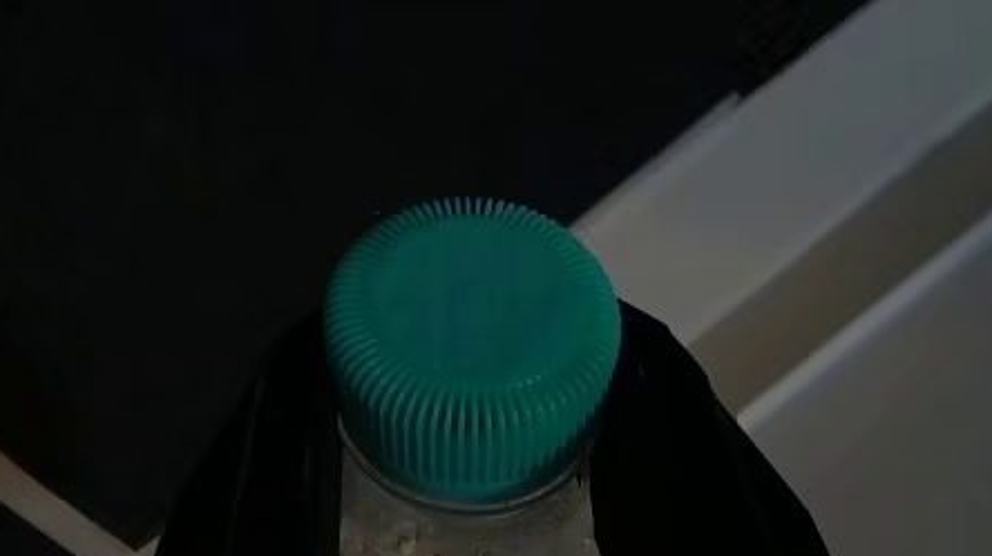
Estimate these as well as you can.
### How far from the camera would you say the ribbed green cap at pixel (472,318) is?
8.6 cm

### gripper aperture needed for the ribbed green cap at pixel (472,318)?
2.7 cm

